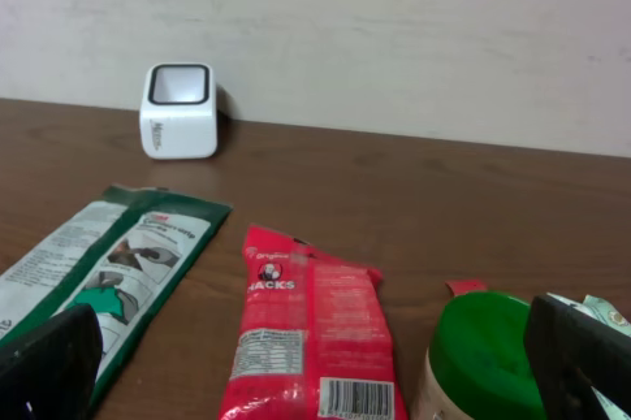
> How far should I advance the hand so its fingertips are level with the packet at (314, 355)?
Approximately 11.0 centimeters.
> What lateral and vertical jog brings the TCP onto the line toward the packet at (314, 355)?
Right 0.4 centimeters, down 12.1 centimeters.
